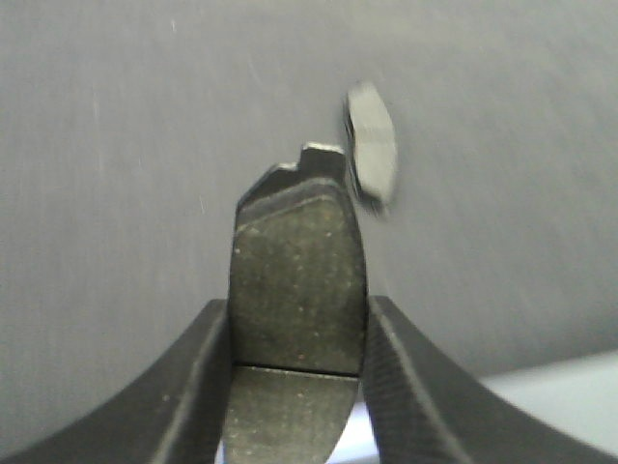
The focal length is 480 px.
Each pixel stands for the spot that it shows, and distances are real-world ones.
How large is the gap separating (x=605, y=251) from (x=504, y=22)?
24.2cm

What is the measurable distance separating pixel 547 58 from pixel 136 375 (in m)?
0.445

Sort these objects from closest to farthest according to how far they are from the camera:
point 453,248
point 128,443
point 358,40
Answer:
point 128,443 < point 453,248 < point 358,40

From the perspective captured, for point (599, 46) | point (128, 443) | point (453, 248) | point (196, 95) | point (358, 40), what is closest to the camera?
point (128, 443)

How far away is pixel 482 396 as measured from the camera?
7.5 centimetres

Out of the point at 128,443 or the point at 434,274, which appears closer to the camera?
the point at 128,443

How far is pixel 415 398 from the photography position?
0.248 feet

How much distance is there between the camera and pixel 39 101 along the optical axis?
1.195ft

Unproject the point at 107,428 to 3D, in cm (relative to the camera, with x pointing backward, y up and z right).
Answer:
(-6.6, -2.9, -2.6)

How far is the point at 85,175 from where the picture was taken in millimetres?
342

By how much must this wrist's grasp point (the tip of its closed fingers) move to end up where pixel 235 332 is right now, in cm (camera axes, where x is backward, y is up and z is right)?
(0.8, 0.3, -1.5)

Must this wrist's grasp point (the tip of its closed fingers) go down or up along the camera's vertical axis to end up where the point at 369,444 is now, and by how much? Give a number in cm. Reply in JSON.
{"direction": "down", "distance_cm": 10.9}

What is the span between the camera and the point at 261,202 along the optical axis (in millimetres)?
106

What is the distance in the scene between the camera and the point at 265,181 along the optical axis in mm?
110

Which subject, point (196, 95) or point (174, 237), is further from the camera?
point (196, 95)

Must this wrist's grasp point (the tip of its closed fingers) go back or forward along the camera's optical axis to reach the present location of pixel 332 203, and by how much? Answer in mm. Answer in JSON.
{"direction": "back", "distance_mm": 18}

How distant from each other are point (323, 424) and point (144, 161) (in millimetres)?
275

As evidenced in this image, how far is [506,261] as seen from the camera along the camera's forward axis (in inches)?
13.88

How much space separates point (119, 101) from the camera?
37.3cm

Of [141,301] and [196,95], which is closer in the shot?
[141,301]

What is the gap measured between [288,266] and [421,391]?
41mm

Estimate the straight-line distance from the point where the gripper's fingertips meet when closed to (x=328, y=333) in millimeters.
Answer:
11

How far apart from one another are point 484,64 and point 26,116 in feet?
1.274

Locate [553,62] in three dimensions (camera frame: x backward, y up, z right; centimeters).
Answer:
(-45.0, 14.5, 24.1)

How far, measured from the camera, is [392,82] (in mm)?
415

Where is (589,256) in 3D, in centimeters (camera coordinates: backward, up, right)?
(-36.2, -3.1, 22.0)

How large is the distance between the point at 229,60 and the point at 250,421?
1.114 ft
